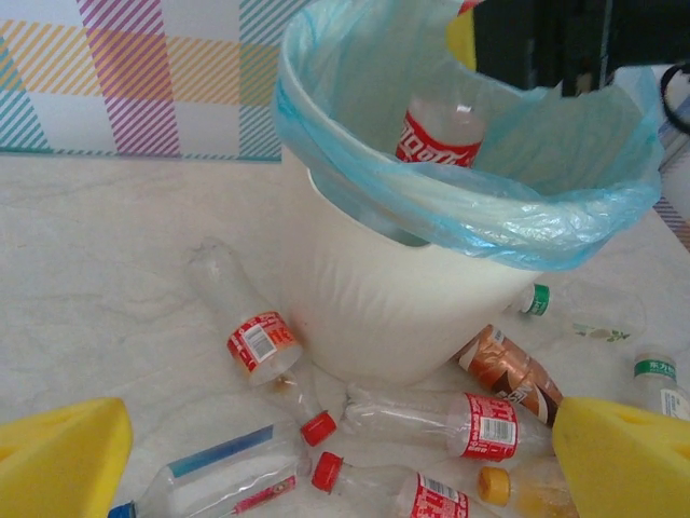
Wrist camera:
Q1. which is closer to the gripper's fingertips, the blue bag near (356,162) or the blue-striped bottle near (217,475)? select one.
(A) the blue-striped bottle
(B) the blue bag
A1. (B) the blue bag

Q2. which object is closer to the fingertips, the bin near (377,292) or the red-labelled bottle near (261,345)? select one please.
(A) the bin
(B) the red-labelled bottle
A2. (A) the bin

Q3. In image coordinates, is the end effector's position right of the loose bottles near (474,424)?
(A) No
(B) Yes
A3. (A) No

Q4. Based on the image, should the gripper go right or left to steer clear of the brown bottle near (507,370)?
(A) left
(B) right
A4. (A) left

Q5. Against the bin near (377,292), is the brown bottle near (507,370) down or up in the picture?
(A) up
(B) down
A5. (B) down

